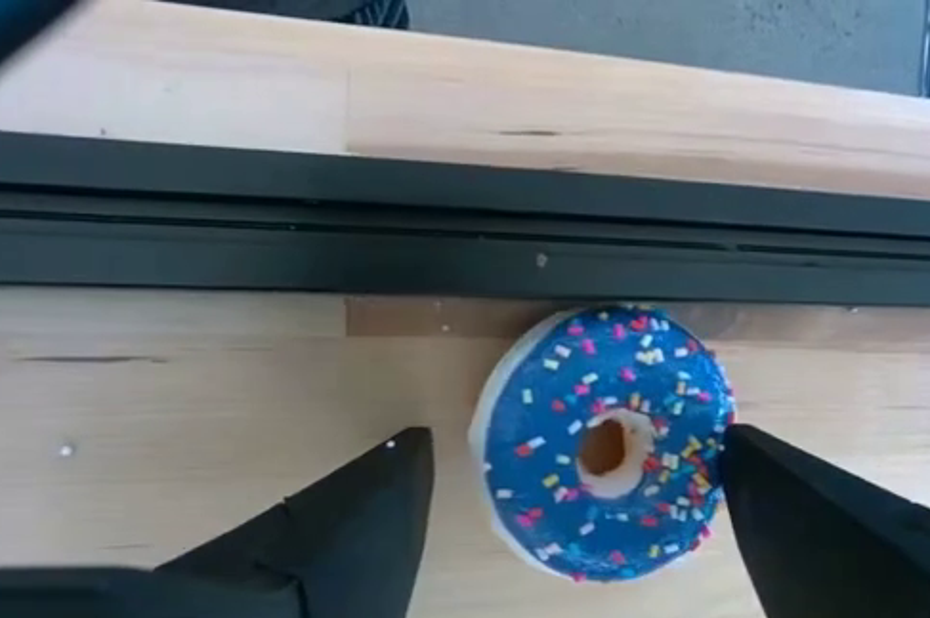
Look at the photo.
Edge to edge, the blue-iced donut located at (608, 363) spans 4cm.
